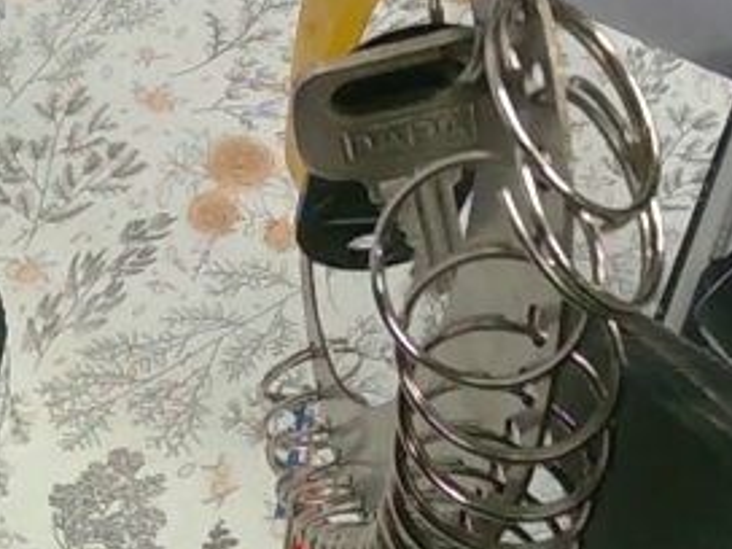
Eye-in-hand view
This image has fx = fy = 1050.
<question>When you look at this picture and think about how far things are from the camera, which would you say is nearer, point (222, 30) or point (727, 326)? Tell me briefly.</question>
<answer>Of point (222, 30) and point (727, 326), the shallower in depth is point (727, 326).</answer>
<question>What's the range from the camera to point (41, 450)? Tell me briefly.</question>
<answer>The estimated depth of point (41, 450) from the camera is 48.2 centimeters.</answer>
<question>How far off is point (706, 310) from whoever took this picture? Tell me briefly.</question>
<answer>The range from the camera to point (706, 310) is 45.9 centimeters.</answer>
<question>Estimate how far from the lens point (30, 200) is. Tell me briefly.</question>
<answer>Point (30, 200) appears at a camera distance of 55.9 centimeters.</answer>
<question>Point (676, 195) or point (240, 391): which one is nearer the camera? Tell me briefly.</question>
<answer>Looking at point (676, 195) and point (240, 391), the camera sits closer to point (240, 391).</answer>
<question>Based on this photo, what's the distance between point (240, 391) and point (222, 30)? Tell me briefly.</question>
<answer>From point (240, 391) to point (222, 30) it is 25.6 centimeters.</answer>
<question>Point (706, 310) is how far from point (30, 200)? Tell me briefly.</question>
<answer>In the real scene, point (30, 200) and point (706, 310) are separated by 34.6 centimeters, point to point.</answer>
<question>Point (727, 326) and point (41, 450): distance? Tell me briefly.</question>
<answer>The vector from point (727, 326) to point (41, 450) has a length of 30.8 centimeters.</answer>
